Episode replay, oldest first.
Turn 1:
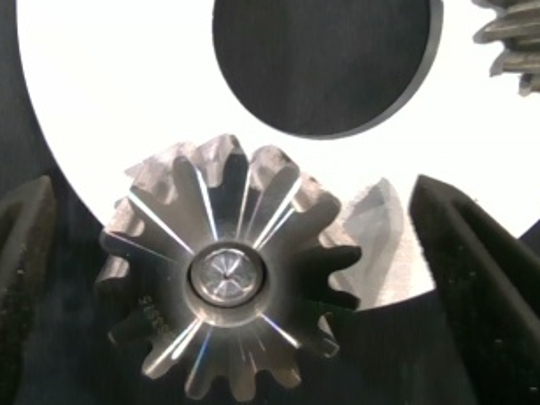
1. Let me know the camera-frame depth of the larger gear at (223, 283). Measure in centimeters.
approximately 10.6 centimeters
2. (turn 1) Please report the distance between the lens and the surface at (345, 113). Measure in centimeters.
approximately 13.6 centimeters
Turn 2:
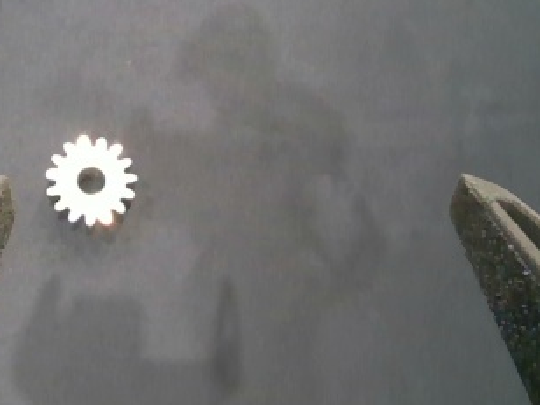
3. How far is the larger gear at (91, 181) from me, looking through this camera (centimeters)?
approximately 31.7 centimeters
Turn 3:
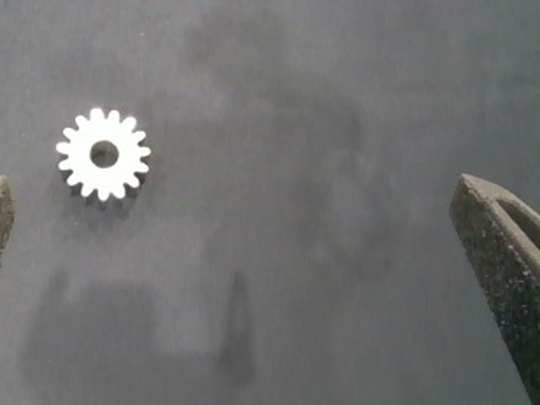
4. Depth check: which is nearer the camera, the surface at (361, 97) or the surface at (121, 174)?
the surface at (121, 174)
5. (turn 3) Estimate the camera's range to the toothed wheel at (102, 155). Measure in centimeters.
approximately 31.7 centimeters
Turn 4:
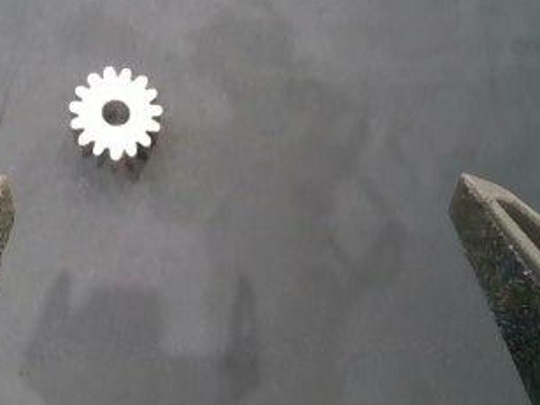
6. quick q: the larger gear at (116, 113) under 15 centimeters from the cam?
no
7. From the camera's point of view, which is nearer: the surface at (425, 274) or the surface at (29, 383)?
the surface at (29, 383)
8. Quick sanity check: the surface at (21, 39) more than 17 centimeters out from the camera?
yes
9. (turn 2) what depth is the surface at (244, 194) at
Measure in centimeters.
approximately 35.4 centimeters
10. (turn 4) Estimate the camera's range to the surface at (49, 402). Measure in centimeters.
approximately 29.6 centimeters
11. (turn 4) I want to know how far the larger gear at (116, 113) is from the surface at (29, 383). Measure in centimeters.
approximately 15.8 centimeters
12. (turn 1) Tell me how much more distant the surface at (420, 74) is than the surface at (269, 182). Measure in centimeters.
approximately 2.7 centimeters
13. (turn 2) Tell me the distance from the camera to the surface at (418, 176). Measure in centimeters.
approximately 39.0 centimeters
